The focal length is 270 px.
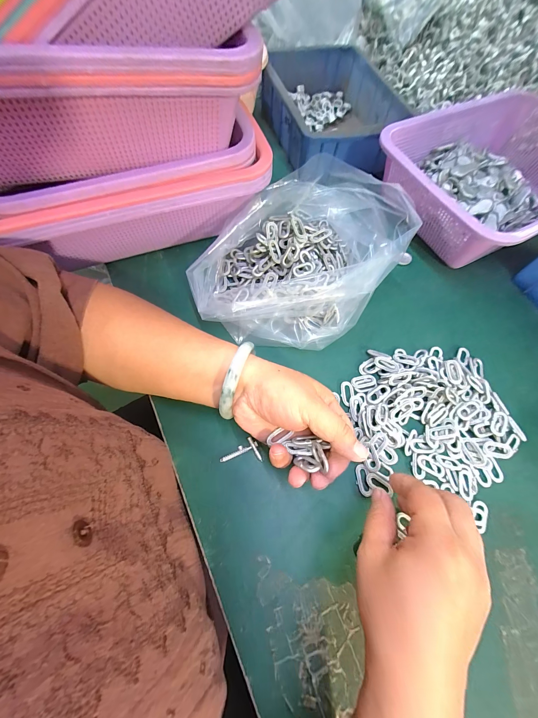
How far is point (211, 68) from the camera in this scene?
7.46 inches

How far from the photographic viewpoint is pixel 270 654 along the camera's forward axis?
20.1 cm

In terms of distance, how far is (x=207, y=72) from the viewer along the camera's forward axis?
191 millimetres

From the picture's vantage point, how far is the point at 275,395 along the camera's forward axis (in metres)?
0.195

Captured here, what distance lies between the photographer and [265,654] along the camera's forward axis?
20.1cm

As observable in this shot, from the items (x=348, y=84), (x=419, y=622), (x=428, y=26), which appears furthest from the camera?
(x=428, y=26)

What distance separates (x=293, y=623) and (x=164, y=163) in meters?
0.408

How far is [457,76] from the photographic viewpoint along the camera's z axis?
52.8 centimetres

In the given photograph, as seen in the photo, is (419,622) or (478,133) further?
(478,133)

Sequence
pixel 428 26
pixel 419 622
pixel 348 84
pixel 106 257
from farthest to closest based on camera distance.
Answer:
pixel 428 26, pixel 348 84, pixel 106 257, pixel 419 622

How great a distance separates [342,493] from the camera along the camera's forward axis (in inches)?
9.68

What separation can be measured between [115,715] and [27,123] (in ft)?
1.133

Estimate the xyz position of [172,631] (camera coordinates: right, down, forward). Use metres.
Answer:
(-0.054, 0.154, 0.151)

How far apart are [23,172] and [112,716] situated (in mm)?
354

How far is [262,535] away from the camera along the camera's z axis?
23.2 centimetres

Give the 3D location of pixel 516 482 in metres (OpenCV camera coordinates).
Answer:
(0.236, 0.118, 0.256)

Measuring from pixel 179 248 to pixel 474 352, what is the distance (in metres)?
0.386

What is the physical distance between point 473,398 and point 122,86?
0.403 meters

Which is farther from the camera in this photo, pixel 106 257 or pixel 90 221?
pixel 106 257

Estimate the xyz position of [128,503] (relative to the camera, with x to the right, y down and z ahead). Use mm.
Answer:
(-94, 96, 179)

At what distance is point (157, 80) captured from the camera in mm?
188

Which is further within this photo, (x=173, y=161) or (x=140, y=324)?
(x=173, y=161)
